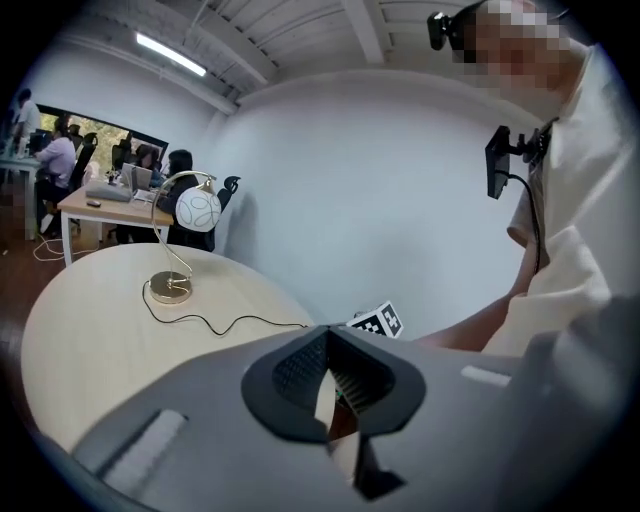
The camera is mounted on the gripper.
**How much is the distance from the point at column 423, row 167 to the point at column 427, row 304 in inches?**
31.5 inches

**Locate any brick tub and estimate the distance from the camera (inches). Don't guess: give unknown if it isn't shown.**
unknown

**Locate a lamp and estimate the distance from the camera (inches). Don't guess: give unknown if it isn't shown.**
column 197, row 209, 12.6 inches

